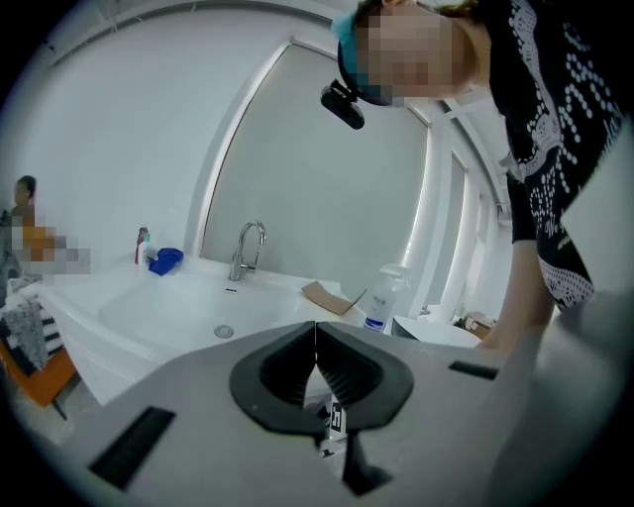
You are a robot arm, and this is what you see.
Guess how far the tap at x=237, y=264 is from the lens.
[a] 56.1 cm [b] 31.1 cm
[a]
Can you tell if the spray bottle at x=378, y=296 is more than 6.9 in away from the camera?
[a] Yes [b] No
[a]
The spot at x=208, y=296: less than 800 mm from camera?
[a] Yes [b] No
[a]
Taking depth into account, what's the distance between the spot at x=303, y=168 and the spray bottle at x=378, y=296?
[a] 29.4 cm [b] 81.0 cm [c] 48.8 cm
[b]
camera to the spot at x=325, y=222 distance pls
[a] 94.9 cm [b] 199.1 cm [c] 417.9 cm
[a]
